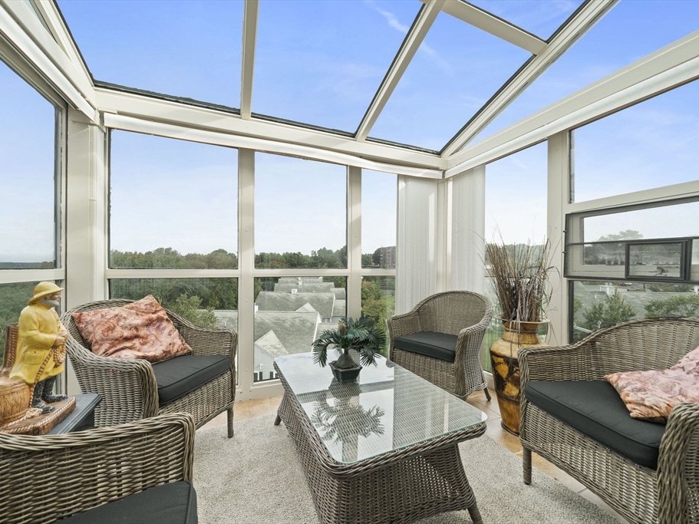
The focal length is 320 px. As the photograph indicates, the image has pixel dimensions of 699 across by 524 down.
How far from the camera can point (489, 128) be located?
2.96 m

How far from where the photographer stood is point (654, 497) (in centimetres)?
119

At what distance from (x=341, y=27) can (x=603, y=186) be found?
2069mm

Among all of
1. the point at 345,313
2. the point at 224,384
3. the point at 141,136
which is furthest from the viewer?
the point at 345,313

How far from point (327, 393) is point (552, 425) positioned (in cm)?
113

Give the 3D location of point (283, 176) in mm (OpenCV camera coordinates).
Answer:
(-611, -791, 2943)

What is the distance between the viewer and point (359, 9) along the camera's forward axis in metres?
2.08

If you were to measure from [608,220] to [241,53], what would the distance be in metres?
2.73

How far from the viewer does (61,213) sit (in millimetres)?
2152

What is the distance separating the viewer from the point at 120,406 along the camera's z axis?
65.2 inches

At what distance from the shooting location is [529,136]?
8.40ft

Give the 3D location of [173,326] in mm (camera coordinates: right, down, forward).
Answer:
(-1244, 455, 2240)

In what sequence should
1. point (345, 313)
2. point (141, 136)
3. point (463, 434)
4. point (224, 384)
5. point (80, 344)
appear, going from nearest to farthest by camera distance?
point (463, 434)
point (80, 344)
point (224, 384)
point (141, 136)
point (345, 313)

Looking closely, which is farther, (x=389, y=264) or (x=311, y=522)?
(x=389, y=264)

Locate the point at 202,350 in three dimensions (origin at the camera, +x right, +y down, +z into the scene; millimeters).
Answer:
(-1025, 621, 2216)

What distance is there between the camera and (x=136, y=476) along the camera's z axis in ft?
3.11

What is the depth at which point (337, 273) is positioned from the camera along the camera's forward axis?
3109mm

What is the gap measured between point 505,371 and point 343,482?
1458 millimetres

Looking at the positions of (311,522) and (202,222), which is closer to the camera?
(311,522)

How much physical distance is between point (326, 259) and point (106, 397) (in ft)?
6.35

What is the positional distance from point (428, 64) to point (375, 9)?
0.58m

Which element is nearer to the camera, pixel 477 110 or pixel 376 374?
pixel 376 374

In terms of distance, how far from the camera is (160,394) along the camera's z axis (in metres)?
1.64
